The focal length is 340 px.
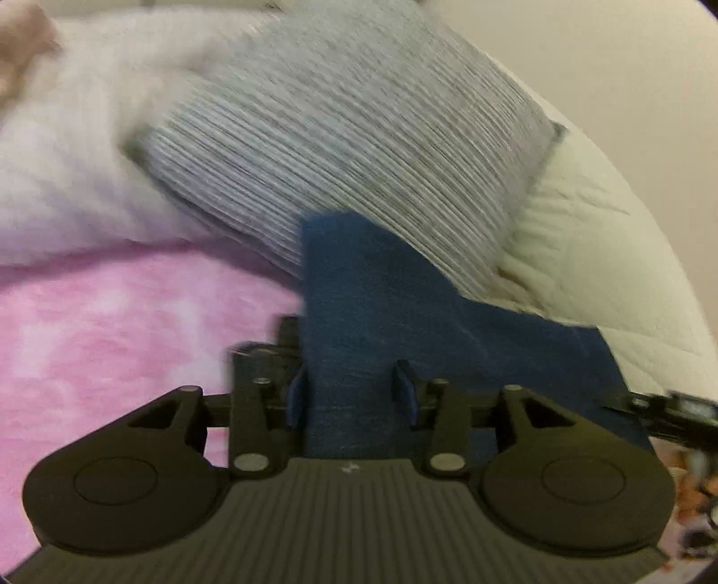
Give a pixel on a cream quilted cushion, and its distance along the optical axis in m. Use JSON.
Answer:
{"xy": [584, 252], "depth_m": 0.366}

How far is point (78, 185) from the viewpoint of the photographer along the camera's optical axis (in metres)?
0.216

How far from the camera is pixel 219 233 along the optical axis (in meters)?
0.317

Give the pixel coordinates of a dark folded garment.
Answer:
[355,329]

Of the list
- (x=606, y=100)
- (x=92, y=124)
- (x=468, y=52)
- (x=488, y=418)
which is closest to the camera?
(x=488, y=418)

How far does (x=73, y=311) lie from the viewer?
0.798 ft

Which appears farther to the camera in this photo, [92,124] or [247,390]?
[92,124]

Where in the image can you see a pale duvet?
(67, 157)

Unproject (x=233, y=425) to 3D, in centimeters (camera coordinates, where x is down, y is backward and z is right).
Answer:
(3.3, -7.4, -2.9)

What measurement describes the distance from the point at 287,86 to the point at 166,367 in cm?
27.3

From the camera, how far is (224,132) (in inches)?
9.99

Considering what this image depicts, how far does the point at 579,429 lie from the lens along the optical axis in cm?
6.4

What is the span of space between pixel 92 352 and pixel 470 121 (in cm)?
43.2

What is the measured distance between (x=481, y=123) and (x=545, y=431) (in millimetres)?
332

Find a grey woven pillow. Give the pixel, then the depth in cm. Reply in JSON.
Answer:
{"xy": [359, 148], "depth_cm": 27.2}

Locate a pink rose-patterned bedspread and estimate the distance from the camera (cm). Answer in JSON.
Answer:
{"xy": [112, 324], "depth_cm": 25.9}

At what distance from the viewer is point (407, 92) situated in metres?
0.276

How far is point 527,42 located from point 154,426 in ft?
2.928

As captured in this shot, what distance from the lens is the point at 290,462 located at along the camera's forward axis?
0.205 feet

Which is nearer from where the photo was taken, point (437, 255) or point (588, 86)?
point (437, 255)

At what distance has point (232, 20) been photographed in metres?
0.445

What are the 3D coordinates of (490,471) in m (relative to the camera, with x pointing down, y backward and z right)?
(0.036, -0.056, 0.028)
